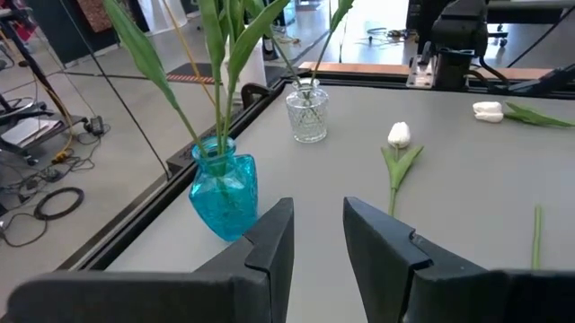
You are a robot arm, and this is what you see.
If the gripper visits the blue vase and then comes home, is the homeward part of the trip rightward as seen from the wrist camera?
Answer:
yes
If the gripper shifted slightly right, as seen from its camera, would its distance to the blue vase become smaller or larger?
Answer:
larger
